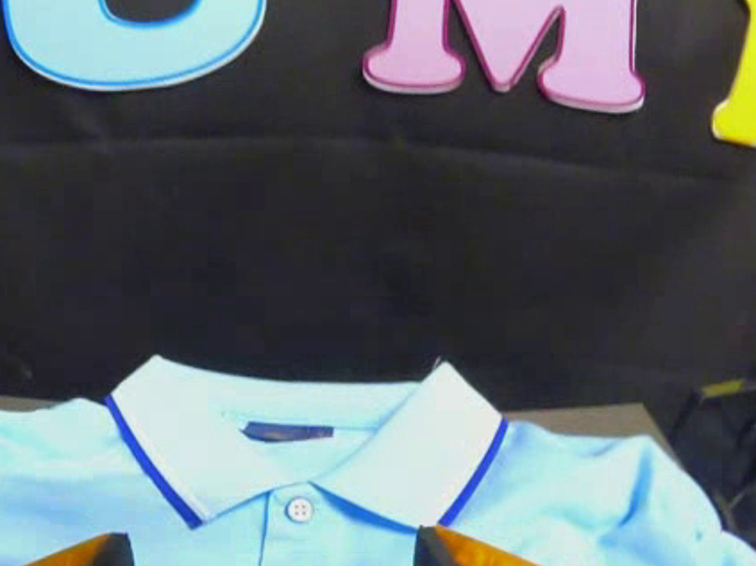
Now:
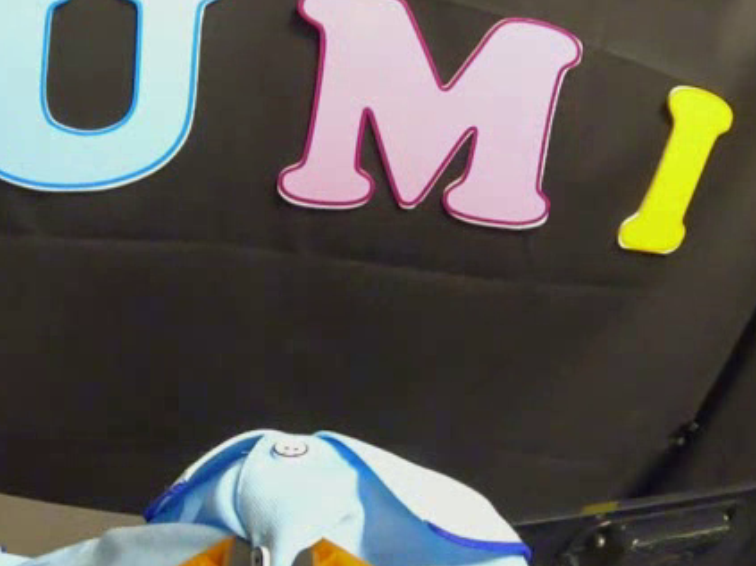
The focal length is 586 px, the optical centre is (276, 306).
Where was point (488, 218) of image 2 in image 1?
[586, 100]
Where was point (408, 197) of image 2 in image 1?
[501, 78]
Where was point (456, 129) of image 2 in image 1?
[543, 8]
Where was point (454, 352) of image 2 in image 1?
[561, 251]
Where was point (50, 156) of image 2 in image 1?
[114, 52]
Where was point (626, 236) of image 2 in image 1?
[720, 124]
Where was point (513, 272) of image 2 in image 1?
[615, 159]
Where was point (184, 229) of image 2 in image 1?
[268, 123]
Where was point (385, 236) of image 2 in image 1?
[479, 123]
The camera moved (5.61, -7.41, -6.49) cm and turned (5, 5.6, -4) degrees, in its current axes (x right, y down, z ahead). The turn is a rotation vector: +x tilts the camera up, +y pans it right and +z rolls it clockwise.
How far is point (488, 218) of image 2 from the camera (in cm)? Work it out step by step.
Same point in image 1: (586, 100)
Lens distortion: too large to triangulate
Estimated depth ~ 74.6 cm
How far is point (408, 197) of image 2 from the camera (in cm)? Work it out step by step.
Same point in image 1: (501, 78)
Lens distortion: too large to triangulate
Estimated depth ~ 72.3 cm
